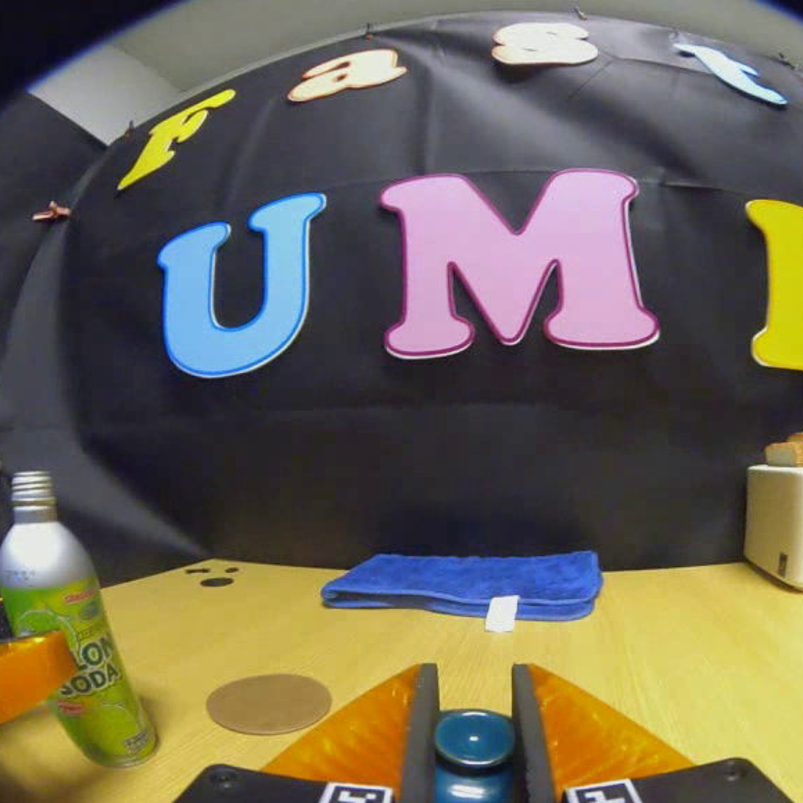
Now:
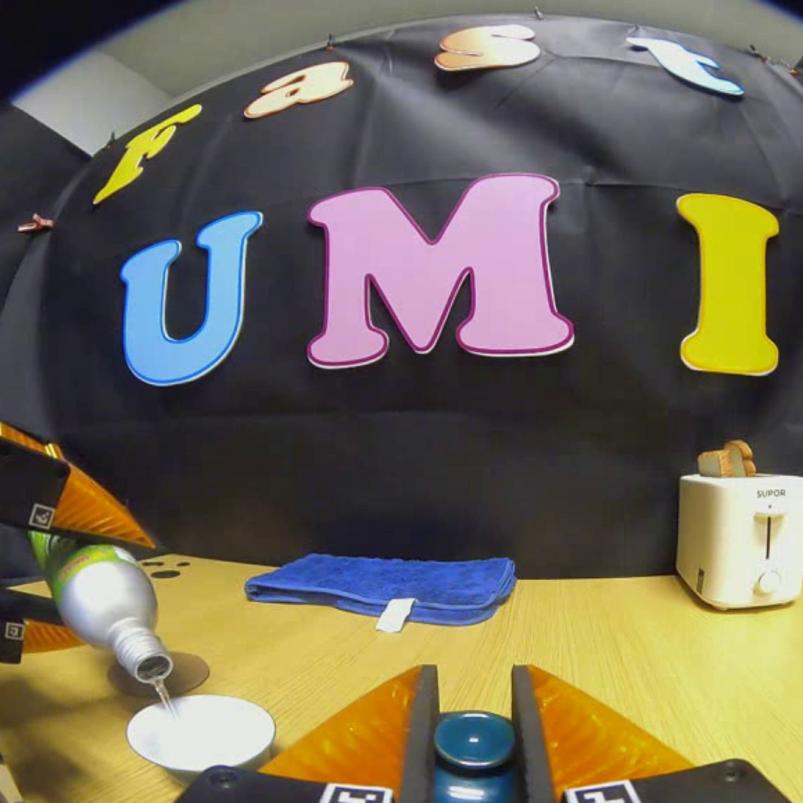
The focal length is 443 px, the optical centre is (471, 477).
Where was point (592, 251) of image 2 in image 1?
[671, 249]
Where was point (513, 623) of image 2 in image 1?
[615, 615]
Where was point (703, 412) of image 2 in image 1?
[769, 406]
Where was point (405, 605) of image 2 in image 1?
[510, 603]
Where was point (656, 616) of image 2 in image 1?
[750, 600]
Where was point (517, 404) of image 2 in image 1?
[604, 397]
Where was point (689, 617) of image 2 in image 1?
[778, 600]
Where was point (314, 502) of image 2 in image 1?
[386, 499]
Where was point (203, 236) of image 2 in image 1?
[256, 218]
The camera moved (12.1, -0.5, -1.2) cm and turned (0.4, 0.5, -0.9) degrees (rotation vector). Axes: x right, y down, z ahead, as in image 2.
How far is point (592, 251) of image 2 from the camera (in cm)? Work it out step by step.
Same point in image 1: (671, 249)
Lens distortion: too large to triangulate
Estimated depth ≈ 54.3 cm
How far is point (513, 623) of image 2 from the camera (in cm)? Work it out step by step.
Same point in image 1: (615, 615)
Lens distortion: too large to triangulate
Estimated depth ≈ 50.3 cm
